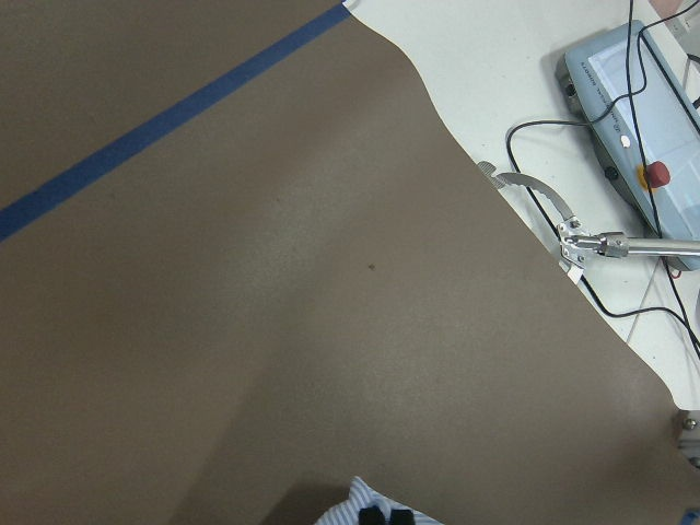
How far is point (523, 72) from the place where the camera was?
1.915 feet

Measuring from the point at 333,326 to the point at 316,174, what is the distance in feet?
0.269

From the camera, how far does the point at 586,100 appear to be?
589 millimetres

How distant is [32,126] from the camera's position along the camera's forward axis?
8.26 inches

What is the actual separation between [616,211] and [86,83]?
569 mm

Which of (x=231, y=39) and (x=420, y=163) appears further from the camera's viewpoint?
(x=420, y=163)

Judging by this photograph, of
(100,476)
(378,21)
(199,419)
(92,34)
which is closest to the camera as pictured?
(100,476)

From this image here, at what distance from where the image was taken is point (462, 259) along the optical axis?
30.8 centimetres

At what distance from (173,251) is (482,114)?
1.321 feet

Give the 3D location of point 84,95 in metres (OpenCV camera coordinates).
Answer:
(-0.117, -0.075, 0.224)

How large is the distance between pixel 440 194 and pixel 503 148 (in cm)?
25.2

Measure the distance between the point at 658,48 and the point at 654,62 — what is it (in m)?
0.042

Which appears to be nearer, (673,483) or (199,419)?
(199,419)

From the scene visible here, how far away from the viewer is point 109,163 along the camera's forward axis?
0.221m

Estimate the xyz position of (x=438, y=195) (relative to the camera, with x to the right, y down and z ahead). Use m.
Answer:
(0.054, -0.043, 0.313)

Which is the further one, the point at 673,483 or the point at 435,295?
the point at 673,483

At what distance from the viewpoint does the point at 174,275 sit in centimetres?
22.1

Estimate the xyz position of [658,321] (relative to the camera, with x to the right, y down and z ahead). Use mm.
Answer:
(353, 64, 581)

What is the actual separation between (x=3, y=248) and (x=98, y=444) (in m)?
0.083

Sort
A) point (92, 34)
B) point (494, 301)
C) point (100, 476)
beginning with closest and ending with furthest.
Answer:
point (100, 476) → point (92, 34) → point (494, 301)

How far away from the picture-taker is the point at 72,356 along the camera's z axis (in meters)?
0.194

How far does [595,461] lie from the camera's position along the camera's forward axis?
31.7cm

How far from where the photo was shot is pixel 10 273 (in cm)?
19.1
